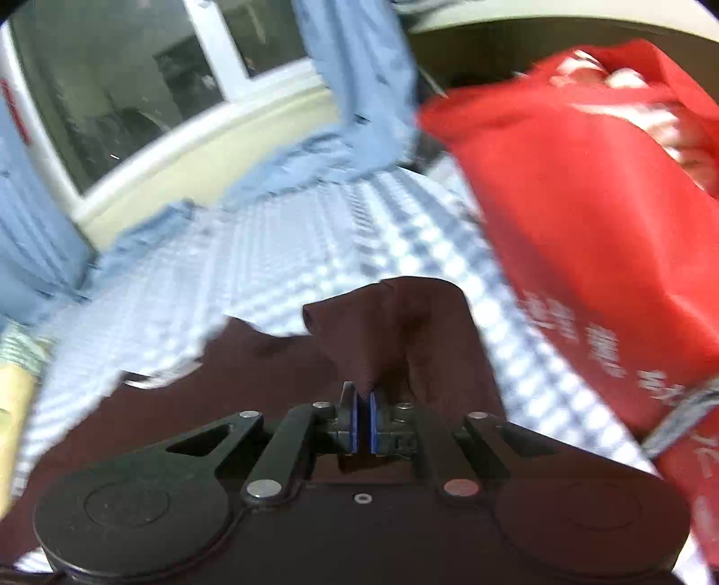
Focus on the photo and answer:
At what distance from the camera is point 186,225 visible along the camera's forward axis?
1026 mm

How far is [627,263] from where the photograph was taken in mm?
155

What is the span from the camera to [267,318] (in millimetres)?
532

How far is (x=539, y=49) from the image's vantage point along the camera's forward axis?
69.3cm

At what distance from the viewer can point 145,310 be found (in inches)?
27.88

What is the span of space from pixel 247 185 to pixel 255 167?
69mm

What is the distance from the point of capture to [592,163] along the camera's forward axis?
0.168m

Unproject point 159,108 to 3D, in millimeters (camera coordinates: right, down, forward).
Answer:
(-773, -765, 928)

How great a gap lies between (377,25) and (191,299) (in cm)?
80.9

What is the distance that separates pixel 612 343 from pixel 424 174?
63.2 cm

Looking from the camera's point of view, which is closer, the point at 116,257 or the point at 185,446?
the point at 185,446

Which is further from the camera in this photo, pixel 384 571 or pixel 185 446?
pixel 185 446

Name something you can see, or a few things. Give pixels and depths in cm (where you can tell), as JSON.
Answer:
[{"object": "red fabric bag", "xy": [584, 202], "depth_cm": 18.1}, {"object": "window", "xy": [134, 85]}, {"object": "maroon shirt", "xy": [396, 328]}]

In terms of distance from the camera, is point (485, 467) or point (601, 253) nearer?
point (485, 467)

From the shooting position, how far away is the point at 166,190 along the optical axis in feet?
3.341

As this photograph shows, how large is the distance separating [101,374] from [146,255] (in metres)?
0.545

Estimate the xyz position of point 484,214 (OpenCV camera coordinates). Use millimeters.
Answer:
(133, -106, 346)

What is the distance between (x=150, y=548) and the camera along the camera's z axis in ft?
0.112
